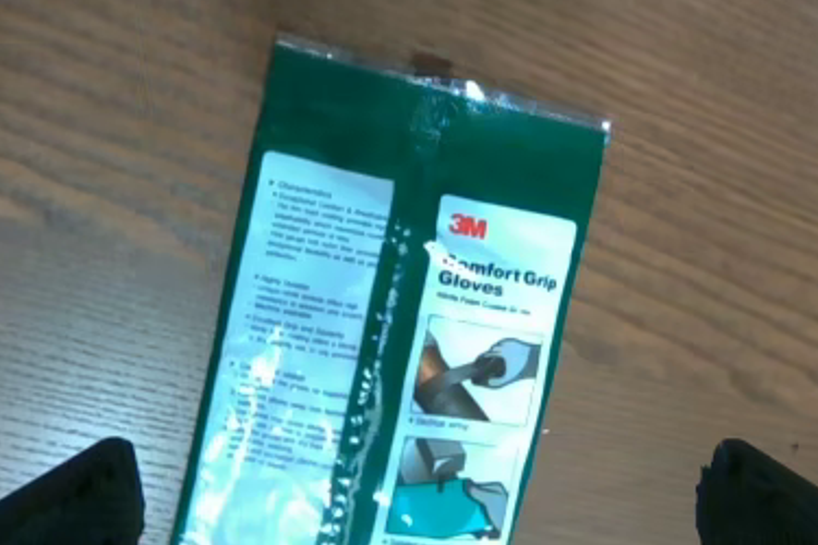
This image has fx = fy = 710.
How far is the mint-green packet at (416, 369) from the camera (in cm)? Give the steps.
Physical size ~ 13.4 cm
Opposite edges: (220, 327), (546, 398)
Size in pixels = sqrt((546 - 220)**2 + (398 - 327)**2) = 334 px
Depth = focal length * physical size / size in pixels = 710 * 13.4 / 334 = 28.5 cm
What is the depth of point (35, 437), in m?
0.26
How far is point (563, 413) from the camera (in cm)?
31.2
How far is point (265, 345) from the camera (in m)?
0.27
